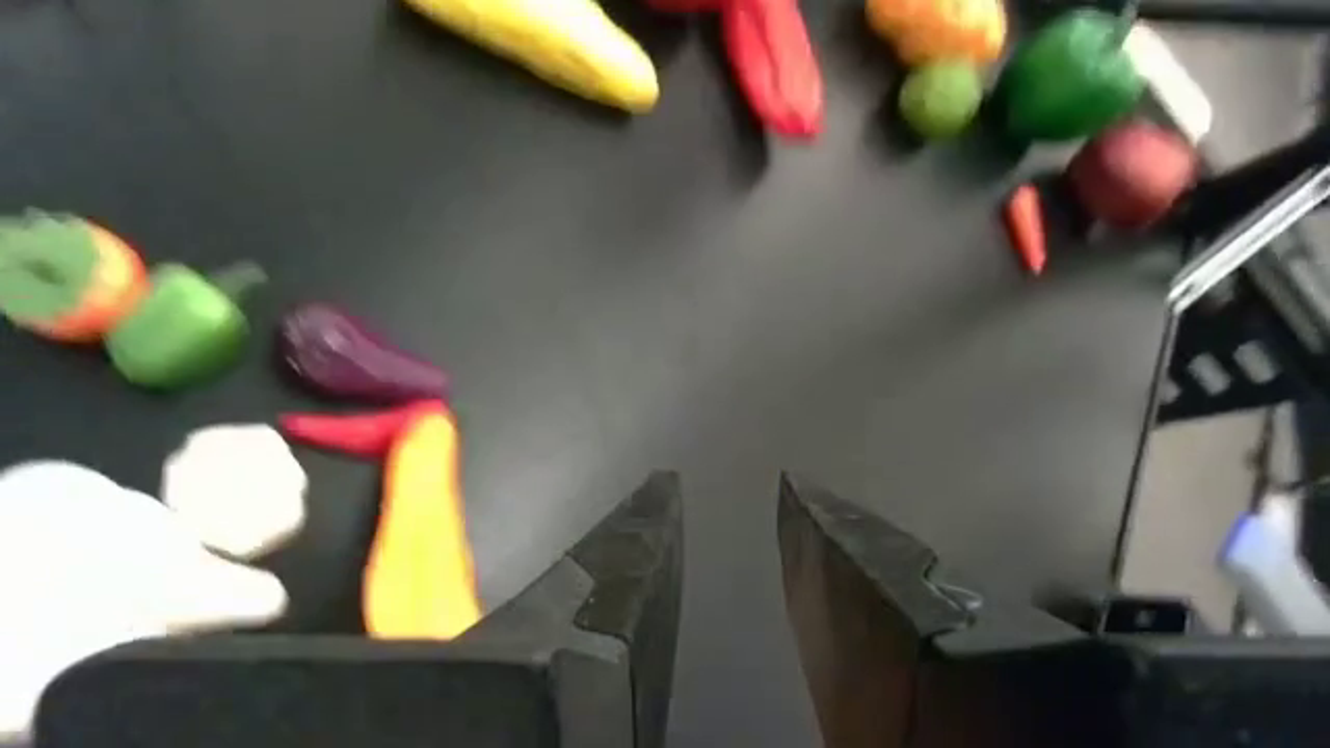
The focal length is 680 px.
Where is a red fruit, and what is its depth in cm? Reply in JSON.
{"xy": [1133, 167], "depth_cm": 47.4}
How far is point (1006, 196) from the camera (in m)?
0.468
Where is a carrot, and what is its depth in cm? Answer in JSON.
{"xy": [1023, 206], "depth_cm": 45.9}
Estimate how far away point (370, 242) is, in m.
0.251
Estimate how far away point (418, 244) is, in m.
0.259
